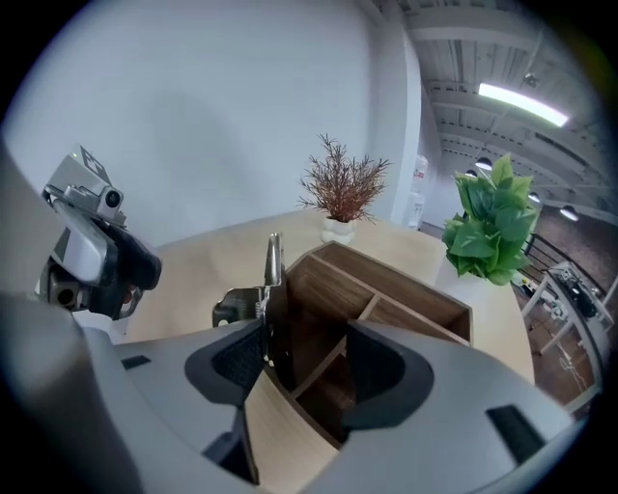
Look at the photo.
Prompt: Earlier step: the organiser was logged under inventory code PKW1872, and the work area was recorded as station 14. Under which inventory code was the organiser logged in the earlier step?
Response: The organiser was logged under inventory code PKW1872.

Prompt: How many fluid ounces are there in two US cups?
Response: There are 16 US fluid ounces in two US cups.

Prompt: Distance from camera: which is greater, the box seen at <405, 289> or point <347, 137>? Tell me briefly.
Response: Farther: point <347, 137>

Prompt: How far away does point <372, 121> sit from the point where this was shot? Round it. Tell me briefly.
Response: I'd say 34 inches.

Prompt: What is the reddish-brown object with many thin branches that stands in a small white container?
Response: A decorative plant

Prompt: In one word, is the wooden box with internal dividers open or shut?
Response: Open

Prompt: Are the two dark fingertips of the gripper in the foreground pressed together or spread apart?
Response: Spread apart

